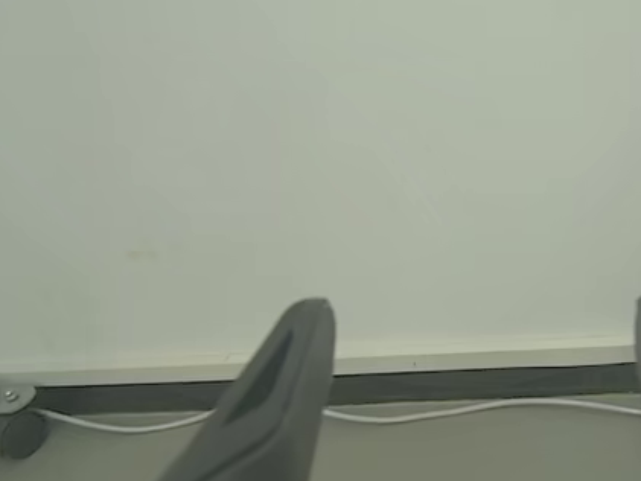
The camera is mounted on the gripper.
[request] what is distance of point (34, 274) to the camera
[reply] 88.2 cm
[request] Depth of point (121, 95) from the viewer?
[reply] 72.4 cm
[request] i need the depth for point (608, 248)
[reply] 68.0 cm
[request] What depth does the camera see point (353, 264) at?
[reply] 76.7 cm
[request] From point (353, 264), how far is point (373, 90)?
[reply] 19.1 cm
